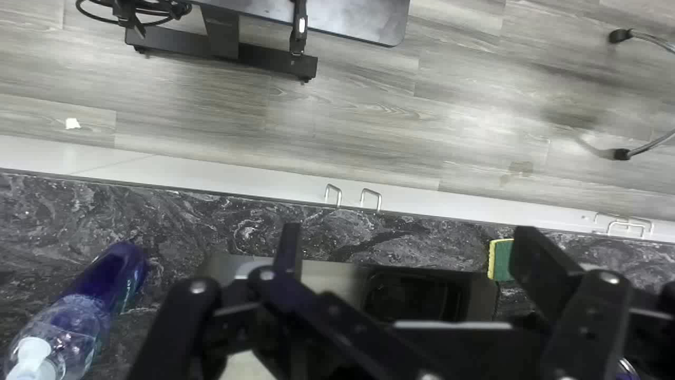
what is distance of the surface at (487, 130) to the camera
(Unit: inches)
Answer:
66.7in.
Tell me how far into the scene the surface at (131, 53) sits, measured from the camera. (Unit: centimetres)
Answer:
132.6cm.
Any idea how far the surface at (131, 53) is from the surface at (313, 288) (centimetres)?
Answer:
107.7cm.
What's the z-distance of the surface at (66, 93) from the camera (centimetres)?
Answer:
129.9cm.
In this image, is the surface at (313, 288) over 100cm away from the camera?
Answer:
No.
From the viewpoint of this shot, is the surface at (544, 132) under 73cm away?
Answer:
No.
